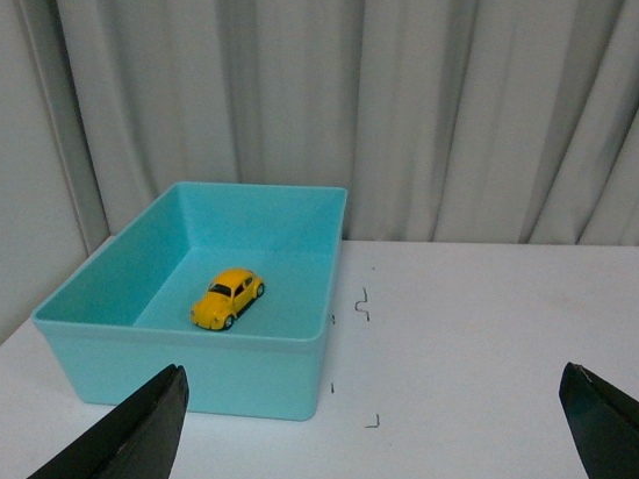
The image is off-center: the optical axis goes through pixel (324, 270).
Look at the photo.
### Provide the 3D position vector of the yellow beetle toy car in the camera's frame, axes x right, y down, z forward, in cm.
[-9.7, 1.9, 50.8]

